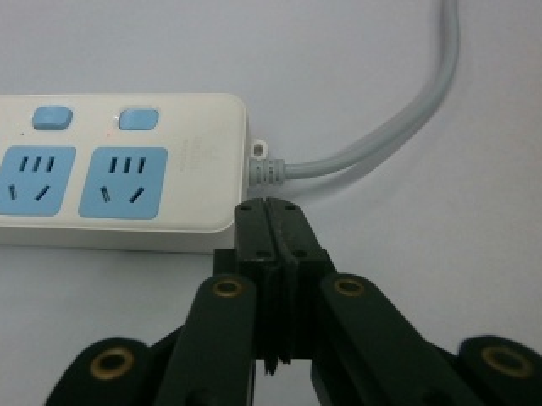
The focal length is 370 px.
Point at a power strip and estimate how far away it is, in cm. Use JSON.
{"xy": [92, 171], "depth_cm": 16.0}
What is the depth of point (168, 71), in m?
0.222
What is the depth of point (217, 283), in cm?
7.4
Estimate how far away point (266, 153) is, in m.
0.187
